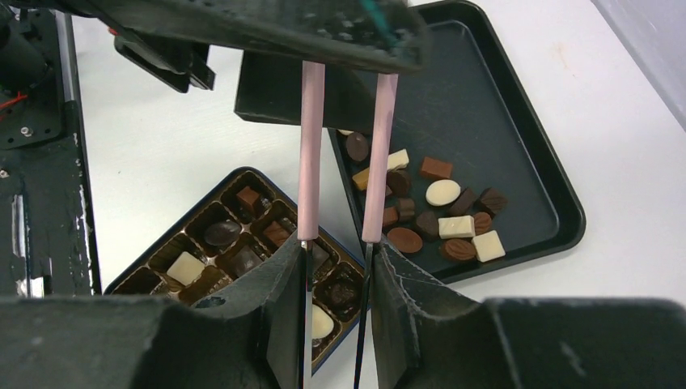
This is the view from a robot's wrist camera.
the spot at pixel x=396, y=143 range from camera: 42 centimetres
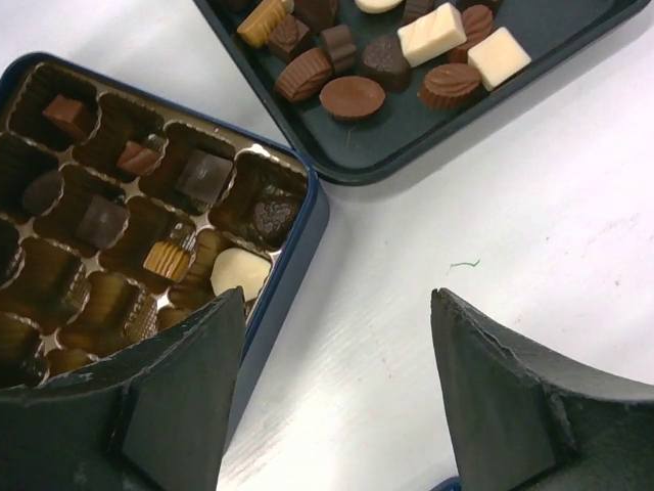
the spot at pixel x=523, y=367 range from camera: 8 centimetres
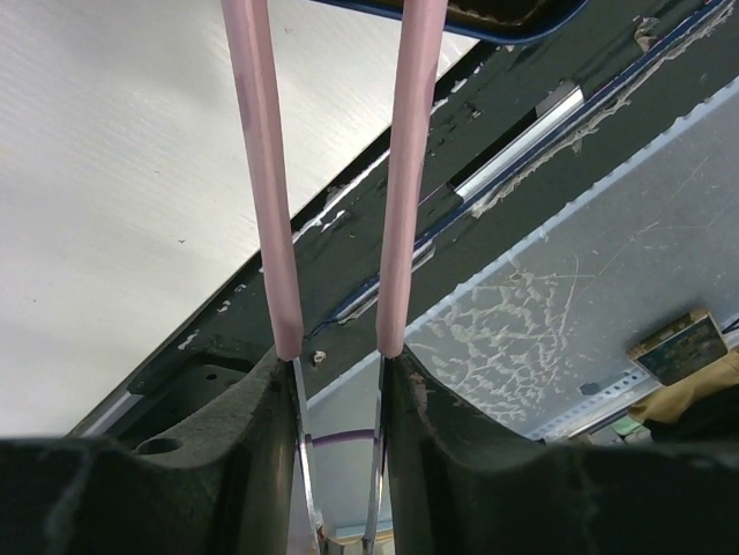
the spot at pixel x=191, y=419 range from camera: 8 centimetres
